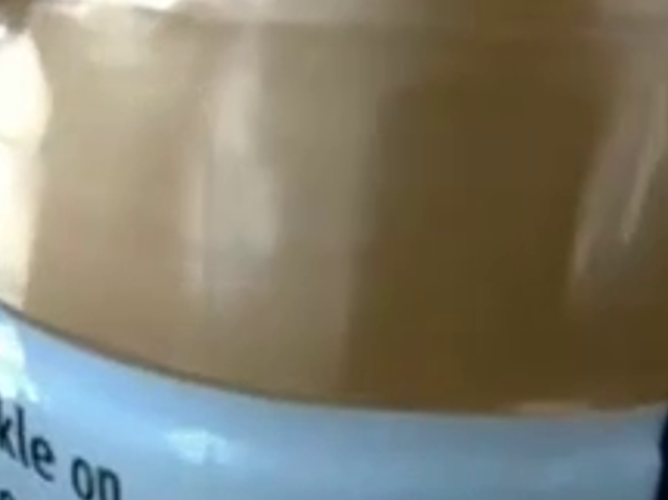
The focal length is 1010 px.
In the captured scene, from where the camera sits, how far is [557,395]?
50mm

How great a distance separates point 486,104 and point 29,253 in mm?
23

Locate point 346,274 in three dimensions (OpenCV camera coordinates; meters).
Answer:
(0.000, 0.001, 0.045)

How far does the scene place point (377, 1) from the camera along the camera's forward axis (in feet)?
0.125

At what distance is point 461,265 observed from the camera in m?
0.045

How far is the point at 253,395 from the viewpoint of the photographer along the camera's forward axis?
4.8cm

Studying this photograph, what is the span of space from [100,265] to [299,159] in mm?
12

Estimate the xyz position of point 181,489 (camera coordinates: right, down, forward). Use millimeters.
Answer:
(-8, 12, 50)

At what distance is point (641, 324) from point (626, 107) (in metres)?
0.012

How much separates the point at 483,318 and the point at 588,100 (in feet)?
0.036

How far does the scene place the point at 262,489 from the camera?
0.161 ft

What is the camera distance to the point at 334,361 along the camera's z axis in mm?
47

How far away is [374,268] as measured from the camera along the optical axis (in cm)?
4.5

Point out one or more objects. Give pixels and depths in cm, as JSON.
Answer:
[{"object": "gold lid", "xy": [414, 29], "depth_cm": 3.9}]

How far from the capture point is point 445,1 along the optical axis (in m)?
0.038
